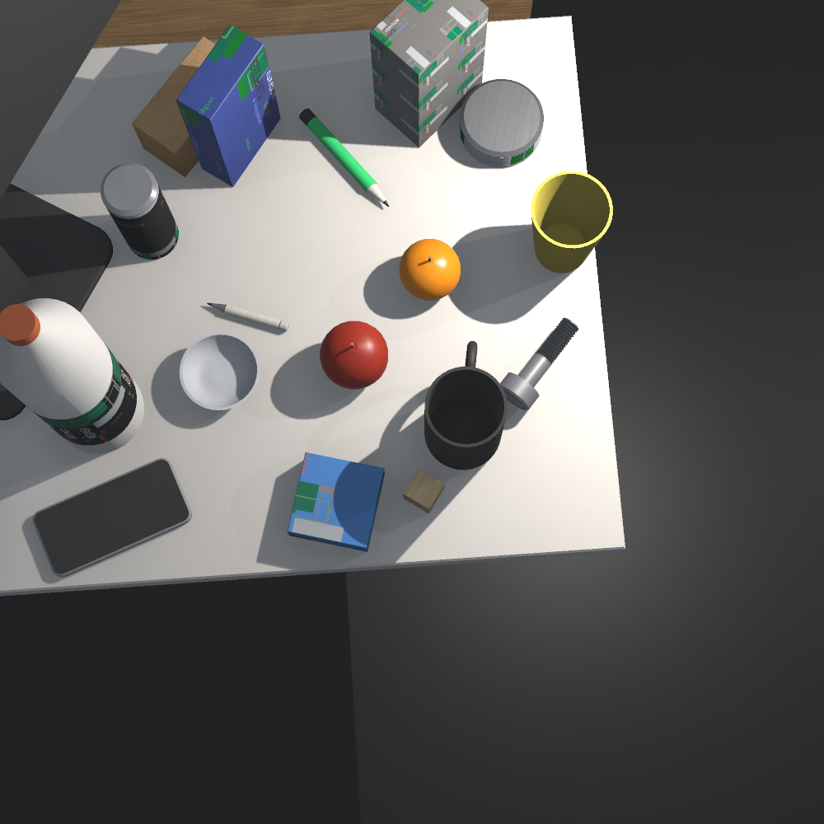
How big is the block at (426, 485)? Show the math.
Actual size ≈ 3.2 cm
Edges: (415, 504), (432, 476)
Size in pixels = √((432 − 415)² + (504 − 476)²) = 33 px
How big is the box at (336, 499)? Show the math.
Actual size ≈ 8.2 cm
Edges: (327, 543), (345, 460)
Size in pixels = √((345 − 327)² + (543 − 460)²) = 85 px
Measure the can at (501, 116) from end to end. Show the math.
Actual size ≈ 8.9 cm
Edges: (501, 79), (501, 166)
Size in pixels = 166 − 79 = 87 px
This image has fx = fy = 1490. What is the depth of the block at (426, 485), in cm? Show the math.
Distance from the camera = focal length × actual size / size in pixels = 1490 × 3.2 / 33 = 144.5 cm
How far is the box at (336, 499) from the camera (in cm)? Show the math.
Distance from the camera = focal length × actual size / size in pixels = 1490 × 8.2 / 85 = 143.7 cm
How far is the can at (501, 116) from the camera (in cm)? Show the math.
Distance from the camera = focal length × actual size / size in pixels = 1490 × 8.9 / 87 = 152.4 cm
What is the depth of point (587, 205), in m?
1.45
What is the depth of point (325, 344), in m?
1.44
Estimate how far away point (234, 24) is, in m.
2.03
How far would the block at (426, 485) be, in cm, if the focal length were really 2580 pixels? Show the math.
Distance from the camera = focal length × actual size / size in pixels = 2580 × 3.2 / 33 = 250.2 cm
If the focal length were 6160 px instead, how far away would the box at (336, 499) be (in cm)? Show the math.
Distance from the camera = focal length × actual size / size in pixels = 6160 × 8.2 / 85 = 594.3 cm
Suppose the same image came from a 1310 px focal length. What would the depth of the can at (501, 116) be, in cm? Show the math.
Distance from the camera = focal length × actual size / size in pixels = 1310 × 8.9 / 87 = 134.0 cm
